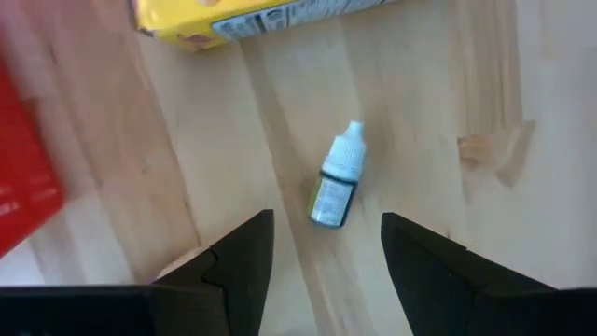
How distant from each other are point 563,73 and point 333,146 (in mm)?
115

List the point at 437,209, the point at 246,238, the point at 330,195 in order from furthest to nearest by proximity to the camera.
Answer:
the point at 437,209 → the point at 330,195 → the point at 246,238

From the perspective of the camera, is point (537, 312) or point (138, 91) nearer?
point (537, 312)

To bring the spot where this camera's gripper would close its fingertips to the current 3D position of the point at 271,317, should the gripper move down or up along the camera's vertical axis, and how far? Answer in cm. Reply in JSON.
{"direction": "down", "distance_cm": 6.1}

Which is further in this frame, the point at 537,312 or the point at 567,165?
the point at 567,165

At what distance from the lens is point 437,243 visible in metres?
0.079

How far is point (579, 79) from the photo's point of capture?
142 mm

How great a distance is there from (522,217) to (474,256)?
0.370 feet

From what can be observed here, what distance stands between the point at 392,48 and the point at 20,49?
0.165 m

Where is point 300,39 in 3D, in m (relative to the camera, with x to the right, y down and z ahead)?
(0.000, -0.059, 0.135)

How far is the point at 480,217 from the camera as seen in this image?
156mm

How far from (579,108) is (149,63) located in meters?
0.205

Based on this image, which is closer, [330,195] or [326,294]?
[330,195]

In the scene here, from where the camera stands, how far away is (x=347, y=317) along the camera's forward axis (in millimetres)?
166

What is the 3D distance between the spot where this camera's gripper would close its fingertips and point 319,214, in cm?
2.6

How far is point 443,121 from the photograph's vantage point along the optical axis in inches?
5.70

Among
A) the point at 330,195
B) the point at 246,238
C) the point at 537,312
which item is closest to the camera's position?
the point at 537,312

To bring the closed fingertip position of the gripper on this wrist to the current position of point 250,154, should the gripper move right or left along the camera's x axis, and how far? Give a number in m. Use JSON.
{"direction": "left", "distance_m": 0.034}

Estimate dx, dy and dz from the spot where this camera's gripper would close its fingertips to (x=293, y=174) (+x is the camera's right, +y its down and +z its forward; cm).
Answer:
(-1.4, -1.8, 3.8)

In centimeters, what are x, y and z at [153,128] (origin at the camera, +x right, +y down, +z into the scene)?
(-6.9, -2.0, 14.2)

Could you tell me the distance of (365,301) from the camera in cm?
16.5

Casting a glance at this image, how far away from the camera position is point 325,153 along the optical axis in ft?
0.480

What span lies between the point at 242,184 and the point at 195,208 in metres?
0.027

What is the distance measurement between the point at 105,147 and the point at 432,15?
6.42 inches

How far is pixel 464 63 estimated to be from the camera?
0.139 meters

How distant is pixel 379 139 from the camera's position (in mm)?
146

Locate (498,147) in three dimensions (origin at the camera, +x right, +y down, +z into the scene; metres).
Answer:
(0.098, -0.012, 0.148)
